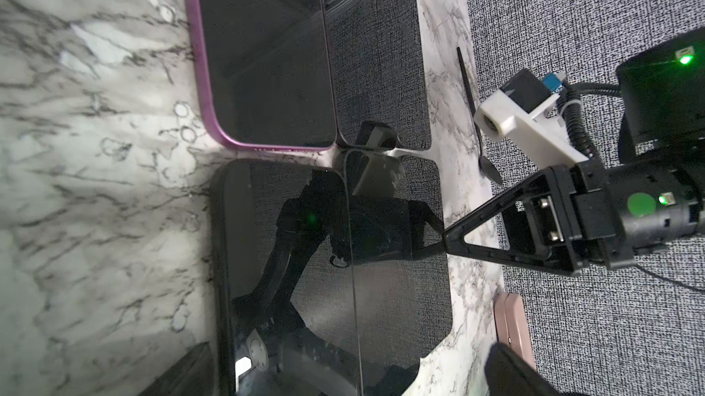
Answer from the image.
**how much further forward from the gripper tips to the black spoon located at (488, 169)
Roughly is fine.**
around 14 inches

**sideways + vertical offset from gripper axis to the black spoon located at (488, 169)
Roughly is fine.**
right: 9 inches / down: 3 inches

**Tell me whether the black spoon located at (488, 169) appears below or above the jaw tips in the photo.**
above

